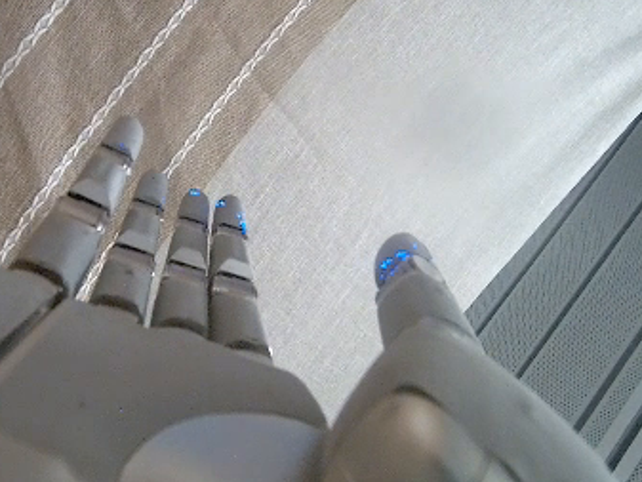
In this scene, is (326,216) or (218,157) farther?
(326,216)

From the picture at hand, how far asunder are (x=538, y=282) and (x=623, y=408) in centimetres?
35.7

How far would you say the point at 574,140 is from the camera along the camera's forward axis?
884mm

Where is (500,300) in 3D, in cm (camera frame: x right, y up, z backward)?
(53.4, -16.8, -151.5)

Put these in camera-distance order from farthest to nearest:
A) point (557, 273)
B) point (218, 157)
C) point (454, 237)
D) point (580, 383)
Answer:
point (557, 273)
point (580, 383)
point (454, 237)
point (218, 157)

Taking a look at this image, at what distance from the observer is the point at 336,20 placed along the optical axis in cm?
61.3

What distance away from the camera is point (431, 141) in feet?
2.411

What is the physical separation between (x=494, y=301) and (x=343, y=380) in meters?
0.916

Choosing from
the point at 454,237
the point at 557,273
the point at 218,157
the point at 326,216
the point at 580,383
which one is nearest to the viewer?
the point at 218,157

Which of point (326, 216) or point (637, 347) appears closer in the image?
point (326, 216)

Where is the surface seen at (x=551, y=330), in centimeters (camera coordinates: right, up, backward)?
(64.5, -23.9, -145.2)

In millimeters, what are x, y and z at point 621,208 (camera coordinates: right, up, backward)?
(907, 99, -1595)

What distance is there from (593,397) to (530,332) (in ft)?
0.653

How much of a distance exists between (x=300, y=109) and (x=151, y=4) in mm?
236

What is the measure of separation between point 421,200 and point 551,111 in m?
0.290

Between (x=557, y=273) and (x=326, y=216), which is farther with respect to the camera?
(x=557, y=273)

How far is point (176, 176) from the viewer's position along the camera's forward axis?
21.19 inches

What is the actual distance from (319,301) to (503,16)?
515 millimetres

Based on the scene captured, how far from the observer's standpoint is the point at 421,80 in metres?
0.703

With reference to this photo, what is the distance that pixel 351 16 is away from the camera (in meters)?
0.625

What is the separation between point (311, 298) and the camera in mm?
680

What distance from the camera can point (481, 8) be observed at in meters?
0.732

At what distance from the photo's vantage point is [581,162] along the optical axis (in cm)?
90.6
